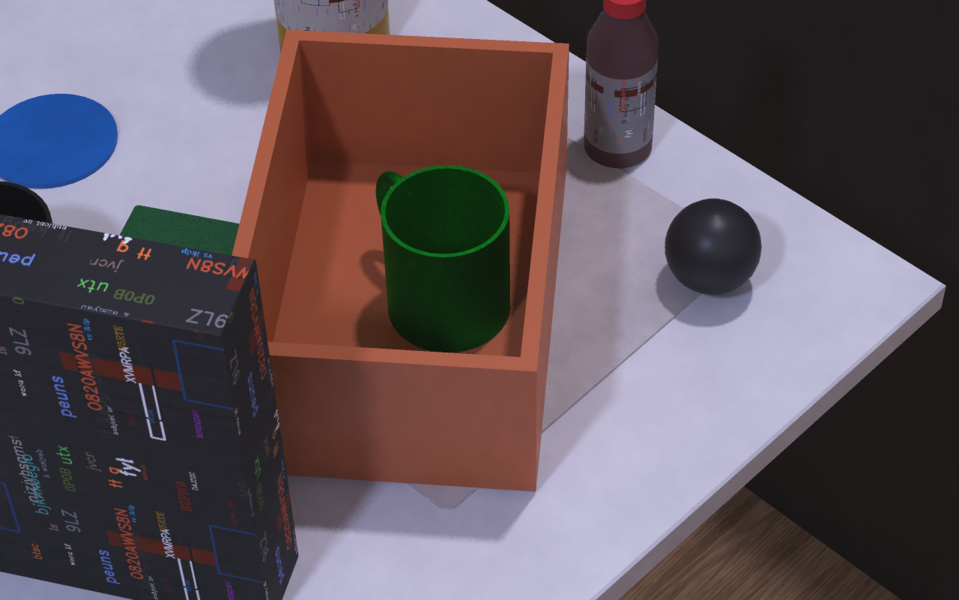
the mug at (445,283) depth from viewpoint	133 cm
the bottle at (620,85) depth from viewpoint	145 cm
the coaster at (55,140) depth from viewpoint	153 cm
